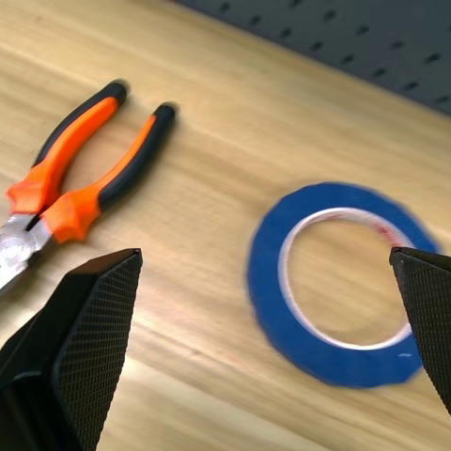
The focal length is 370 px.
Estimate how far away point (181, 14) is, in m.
0.267
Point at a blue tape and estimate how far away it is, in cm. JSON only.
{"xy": [337, 362], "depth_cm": 18.4}
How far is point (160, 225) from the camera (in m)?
0.201
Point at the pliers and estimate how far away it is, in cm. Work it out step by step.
Position in the image: (47, 216)
Edge pixels: (24, 179), (86, 231)
Size in the image = √((86 - 24)² + (231 - 179)²) = 81 px
True size ≈ 4.1 cm
Depth = focal length · true size / size in the image = 370 · 4.1 / 81 = 18.7 cm
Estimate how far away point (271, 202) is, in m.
0.219
